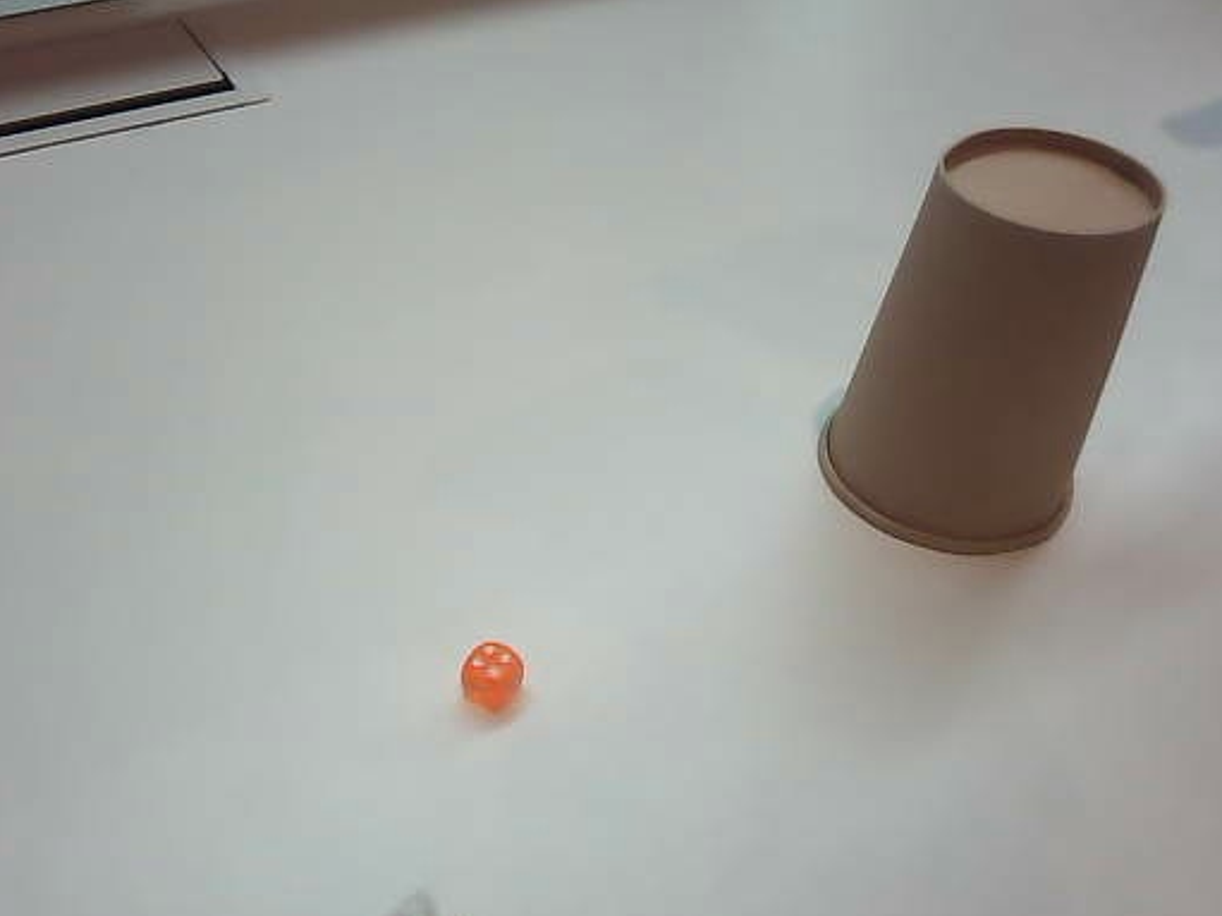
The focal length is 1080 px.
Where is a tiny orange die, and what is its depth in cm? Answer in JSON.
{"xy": [493, 675], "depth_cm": 25.5}
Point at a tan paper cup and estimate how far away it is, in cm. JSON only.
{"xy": [988, 338], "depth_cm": 26.3}
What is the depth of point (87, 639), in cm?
27.6
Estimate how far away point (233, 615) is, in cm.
28.2
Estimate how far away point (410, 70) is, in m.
0.518
